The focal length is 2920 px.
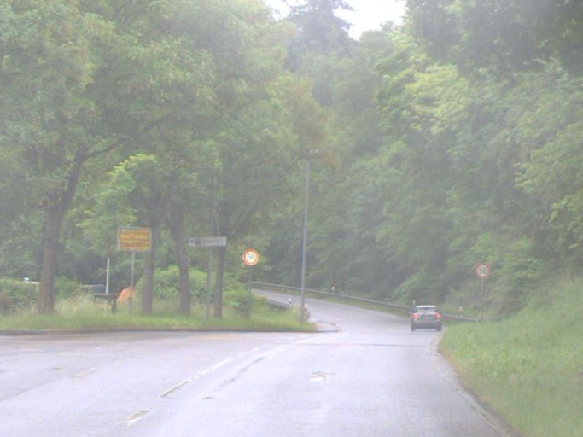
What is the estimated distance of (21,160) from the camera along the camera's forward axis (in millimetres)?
72327

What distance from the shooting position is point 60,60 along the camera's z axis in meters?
70.6

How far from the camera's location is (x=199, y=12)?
7954cm

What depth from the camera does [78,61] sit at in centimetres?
7063

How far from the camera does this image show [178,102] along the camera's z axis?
77217 millimetres

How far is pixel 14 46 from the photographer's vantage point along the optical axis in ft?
231

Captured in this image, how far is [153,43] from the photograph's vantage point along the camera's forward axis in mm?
77417

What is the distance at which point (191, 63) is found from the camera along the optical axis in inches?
3069

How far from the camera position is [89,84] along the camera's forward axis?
72.1 metres
